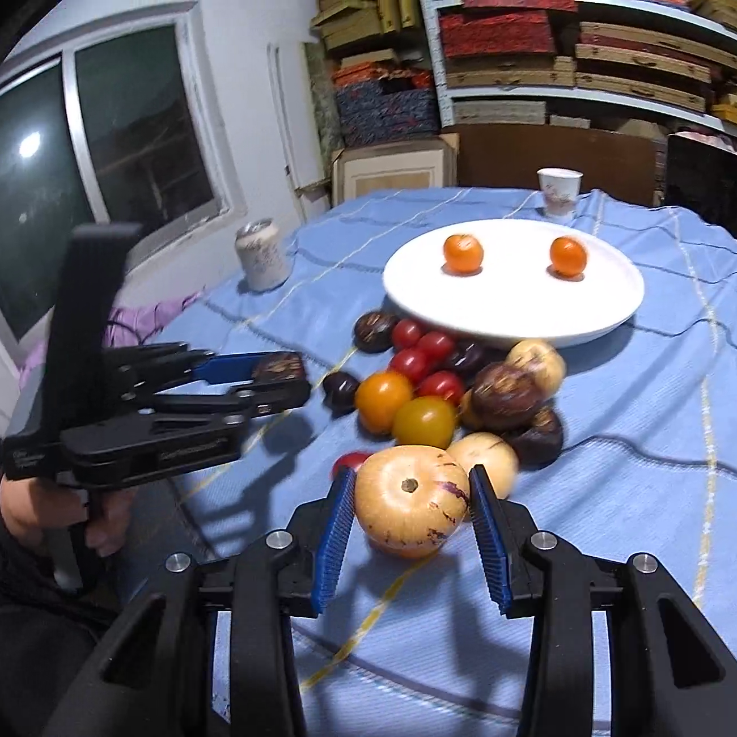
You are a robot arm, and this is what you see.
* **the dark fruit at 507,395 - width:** 1.5 inches
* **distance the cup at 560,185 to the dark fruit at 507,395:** 18.5 inches
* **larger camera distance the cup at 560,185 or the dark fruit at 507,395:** The cup
